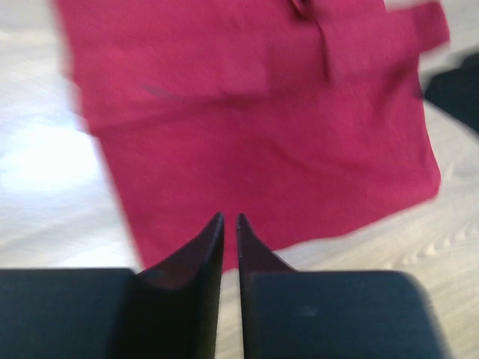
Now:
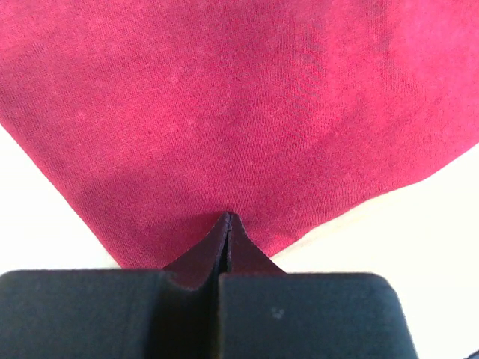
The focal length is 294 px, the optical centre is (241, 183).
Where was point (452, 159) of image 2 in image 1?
[374, 223]
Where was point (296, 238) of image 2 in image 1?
hidden
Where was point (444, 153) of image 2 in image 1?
[366, 219]
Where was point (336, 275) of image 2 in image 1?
on the gripper
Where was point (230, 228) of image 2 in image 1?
on the gripper
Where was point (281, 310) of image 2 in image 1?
on the gripper
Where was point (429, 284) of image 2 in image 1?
hidden
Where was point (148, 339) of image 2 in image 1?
on the gripper
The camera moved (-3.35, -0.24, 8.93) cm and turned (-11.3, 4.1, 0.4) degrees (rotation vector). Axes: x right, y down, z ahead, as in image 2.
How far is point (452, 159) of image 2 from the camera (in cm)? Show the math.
Same point in image 1: (374, 223)
Lens distortion: small
Without the rotation = (374, 223) rotated by (11.3, -4.1, -0.4) degrees = (349, 164)
Shift in x = 349 - 452 = -103 px
Pixels from centre = 349 - 241 = 108 px
Depth = (focal length × move right - pixels from centre × move ahead) / shift = (294 × (-3.35) - 108 × 8.93) / (-103) = (-984.9 - 964.44) / (-103) = -1949.34 / (-103) = 18.9 cm
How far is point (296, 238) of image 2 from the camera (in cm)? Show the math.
Same point in image 1: hidden, so can't triangulate
Depth by eye ≈ 16.9 cm
